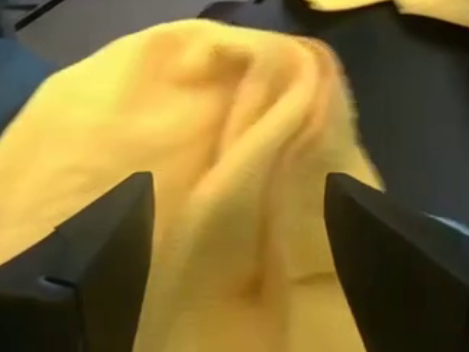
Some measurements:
1. What's the approach distance from the fingertips to the yellow towel @ (x=212, y=122)?
a) 0.9 centimeters
b) 5.7 centimeters
c) 1.6 centimeters
d) 3.0 centimeters
d) 3.0 centimeters
2. In the picture from the camera on the wrist, what's the up/down difference between the yellow towel @ (x=212, y=122) and the gripper's direction line?
up by 0.4 centimeters
3. What's the sideways correction so the jaws line up with the yellow towel @ (x=212, y=122)?
left by 0.7 centimeters
